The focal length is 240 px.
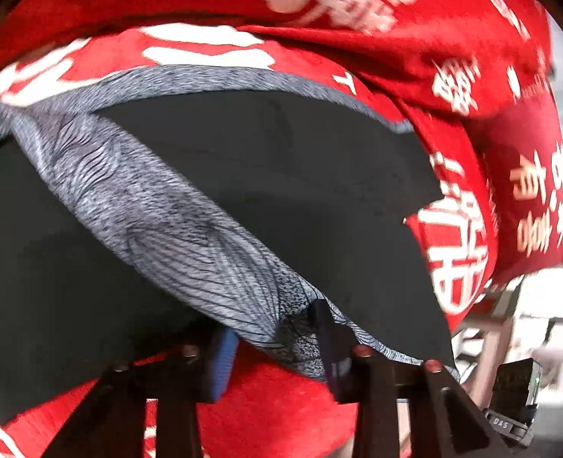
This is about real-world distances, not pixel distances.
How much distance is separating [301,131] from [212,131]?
0.069 metres

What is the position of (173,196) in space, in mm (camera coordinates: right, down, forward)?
(-50, -16, 102)

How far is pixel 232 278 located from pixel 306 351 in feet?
0.199

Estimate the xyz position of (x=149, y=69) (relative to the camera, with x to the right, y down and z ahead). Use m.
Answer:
(-0.093, -0.116, 0.121)

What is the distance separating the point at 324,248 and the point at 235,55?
195 mm

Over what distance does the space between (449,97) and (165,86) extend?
447 millimetres

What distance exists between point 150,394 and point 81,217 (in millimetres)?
90

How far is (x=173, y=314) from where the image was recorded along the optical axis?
4.01 inches

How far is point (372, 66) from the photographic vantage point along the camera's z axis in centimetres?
24.9

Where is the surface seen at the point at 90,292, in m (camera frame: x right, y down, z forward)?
(-0.095, 0.030, 0.086)

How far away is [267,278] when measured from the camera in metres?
0.113

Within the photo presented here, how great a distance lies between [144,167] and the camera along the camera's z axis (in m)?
0.099

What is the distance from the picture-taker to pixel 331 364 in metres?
0.072

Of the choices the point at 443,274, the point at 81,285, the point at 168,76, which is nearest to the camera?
the point at 81,285

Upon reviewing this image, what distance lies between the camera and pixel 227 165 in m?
0.128

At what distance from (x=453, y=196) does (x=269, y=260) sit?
1.205 feet

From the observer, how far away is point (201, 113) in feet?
0.454

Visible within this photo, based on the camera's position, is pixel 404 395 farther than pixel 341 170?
No

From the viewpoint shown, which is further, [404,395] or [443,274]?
[443,274]

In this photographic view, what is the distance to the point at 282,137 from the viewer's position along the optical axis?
0.529 ft

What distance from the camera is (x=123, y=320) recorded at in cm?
9.1

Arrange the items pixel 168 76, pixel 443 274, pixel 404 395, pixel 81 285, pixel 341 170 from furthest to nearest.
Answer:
pixel 443 274 → pixel 341 170 → pixel 168 76 → pixel 81 285 → pixel 404 395

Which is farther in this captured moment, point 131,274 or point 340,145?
point 340,145
